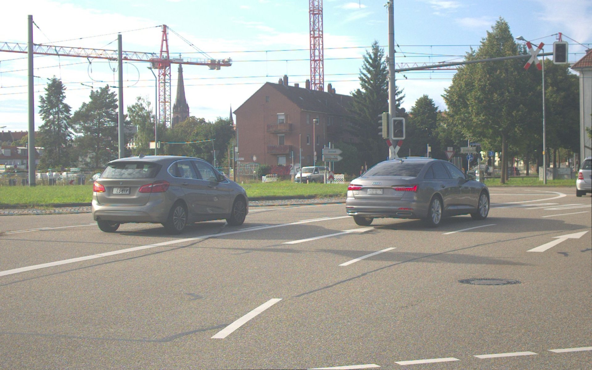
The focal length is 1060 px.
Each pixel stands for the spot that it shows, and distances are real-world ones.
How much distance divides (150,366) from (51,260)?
8207 mm

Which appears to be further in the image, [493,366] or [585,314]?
[585,314]

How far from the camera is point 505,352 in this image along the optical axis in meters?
8.52

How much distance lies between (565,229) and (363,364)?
14.4m

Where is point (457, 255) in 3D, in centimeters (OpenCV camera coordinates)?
(257, 116, 1662)

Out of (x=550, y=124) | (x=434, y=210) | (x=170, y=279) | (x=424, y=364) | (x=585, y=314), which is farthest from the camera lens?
(x=550, y=124)

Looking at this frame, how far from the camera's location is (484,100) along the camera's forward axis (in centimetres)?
7609

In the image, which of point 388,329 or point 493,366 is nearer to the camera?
point 493,366

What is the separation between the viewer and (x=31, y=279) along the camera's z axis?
13.3m

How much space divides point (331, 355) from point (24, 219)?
17722 millimetres

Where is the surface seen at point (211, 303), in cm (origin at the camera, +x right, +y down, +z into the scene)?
(-88, 129, 1115)

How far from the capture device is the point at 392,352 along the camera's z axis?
840cm

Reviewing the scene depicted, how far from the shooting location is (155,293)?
11929 mm

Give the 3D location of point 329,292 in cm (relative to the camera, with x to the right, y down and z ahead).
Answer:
(41, 127, 1216)

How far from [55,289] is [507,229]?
11.8 m

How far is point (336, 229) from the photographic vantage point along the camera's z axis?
2154 centimetres

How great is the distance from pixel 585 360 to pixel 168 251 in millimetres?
10031

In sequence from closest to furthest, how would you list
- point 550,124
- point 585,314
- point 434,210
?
1. point 585,314
2. point 434,210
3. point 550,124

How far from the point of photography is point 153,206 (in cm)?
2018

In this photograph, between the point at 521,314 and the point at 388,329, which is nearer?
the point at 388,329

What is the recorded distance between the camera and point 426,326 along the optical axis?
9.77 m

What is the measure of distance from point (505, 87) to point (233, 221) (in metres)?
56.4

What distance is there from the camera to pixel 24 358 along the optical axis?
805 cm
